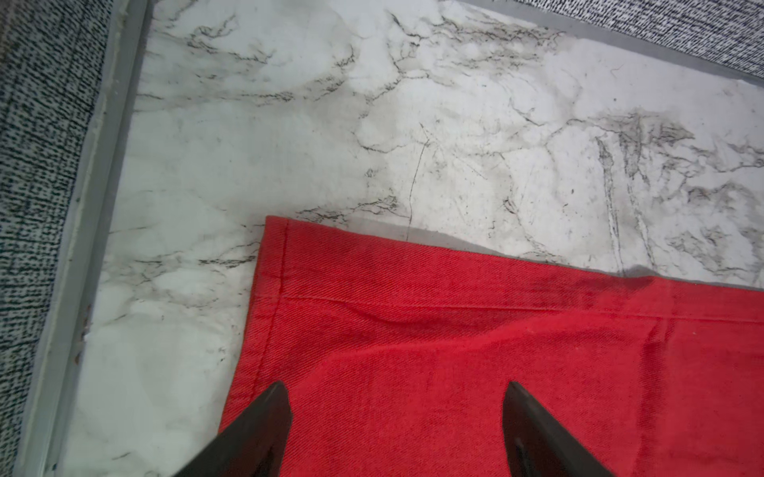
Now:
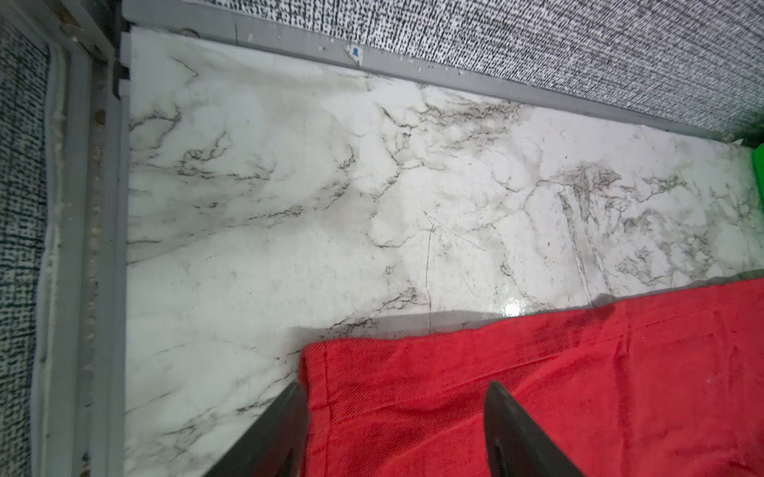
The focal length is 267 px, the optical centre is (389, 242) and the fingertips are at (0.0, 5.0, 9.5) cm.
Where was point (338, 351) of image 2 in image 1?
[299, 230]
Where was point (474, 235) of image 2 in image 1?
[476, 160]
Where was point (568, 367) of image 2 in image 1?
[574, 334]
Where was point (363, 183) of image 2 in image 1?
[358, 83]
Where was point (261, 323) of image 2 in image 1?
[235, 190]
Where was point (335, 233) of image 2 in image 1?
[320, 125]
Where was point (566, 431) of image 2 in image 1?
[557, 404]
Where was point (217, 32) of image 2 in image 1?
out of view
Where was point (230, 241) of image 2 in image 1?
[221, 111]
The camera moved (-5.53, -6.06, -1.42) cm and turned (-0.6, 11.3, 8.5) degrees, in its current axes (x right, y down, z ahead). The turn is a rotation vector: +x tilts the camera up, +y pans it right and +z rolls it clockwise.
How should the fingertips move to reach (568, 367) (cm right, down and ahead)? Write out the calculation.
In image 1: (574, 334)
Lens distortion: small
Without the rotation = (574, 334) rotated by (0.6, -11.3, -8.5) degrees = (514, 300)
Parallax in y = 300 − 367 = -67 px
Pixels from centre = 300 − 242 = 58 px
Depth = (focal length × move down − pixels from centre × move ahead) ÷ parallax = (267 × (-6.06) − 58 × (-1.42)) ÷ (-67) = (-1618.02 − (-82.36)) ÷ (-67) = -1535.66 ÷ (-67) = 22.9 cm
Right of the camera ≈ 15.2 cm
Down from the camera ≈ 10.0 cm
From the fingertips = (right, down, depth) − fingertips = (15.2, 10.0, 22.9) − (0.0, 5.0, 9.5) = (15.2, 5.0, 13.4) cm
Would the fingertips close on that exact spot? no
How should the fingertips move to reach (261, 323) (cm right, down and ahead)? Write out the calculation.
In image 1: (235, 190)
Lens distortion: small
Without the rotation = (235, 190) rotated by (0.6, -11.3, -8.5) degrees = (147, 210)
Parallax in x = 147 − 261 = -114 px
Pixels from centre = 147 − 389 = -242 px
Depth = (focal length × move right − pixels from centre × move ahead) ÷ parallax = (267 × (-5.53) − (-242) × (-1.42)) ÷ (-114) = (-1476.51 − 343.64) ÷ (-114) = -1820.15 ÷ (-114) = 16.0 cm
Right of the camera ≈ -7.7 cm
Down from the camera ≈ 4.5 cm
From the fingertips = (right, down, depth) − fingertips = (-7.7, 4.5, 16.0) − (0.0, 5.0, 9.5) = (-7.7, -0.5, 6.5) cm
Would the fingertips close on that exact spot? no
